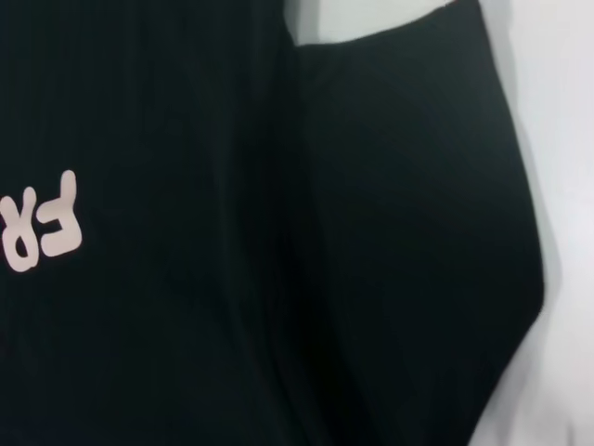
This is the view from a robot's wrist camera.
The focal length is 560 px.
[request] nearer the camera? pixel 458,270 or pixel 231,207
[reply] Pixel 458,270
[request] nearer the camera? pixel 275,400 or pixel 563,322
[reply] Pixel 563,322
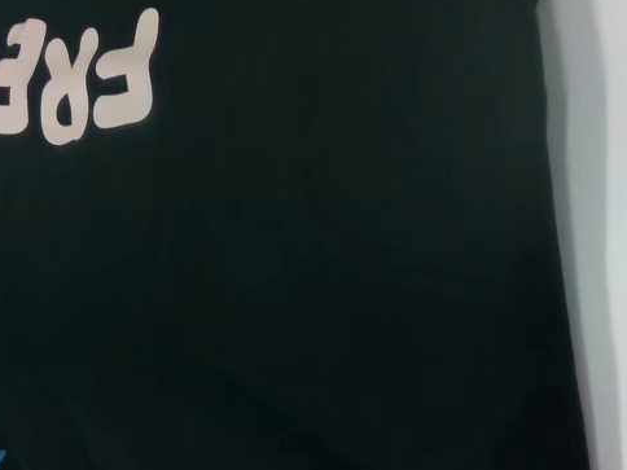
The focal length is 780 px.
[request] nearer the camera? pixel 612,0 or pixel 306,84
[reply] Pixel 612,0
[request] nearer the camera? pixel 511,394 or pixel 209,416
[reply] Pixel 511,394
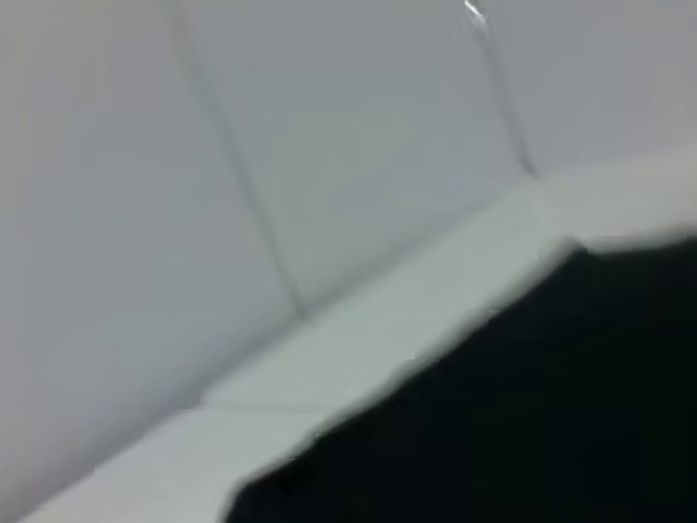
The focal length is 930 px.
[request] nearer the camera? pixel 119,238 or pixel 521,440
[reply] Pixel 521,440
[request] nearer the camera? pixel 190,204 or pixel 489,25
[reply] Pixel 190,204
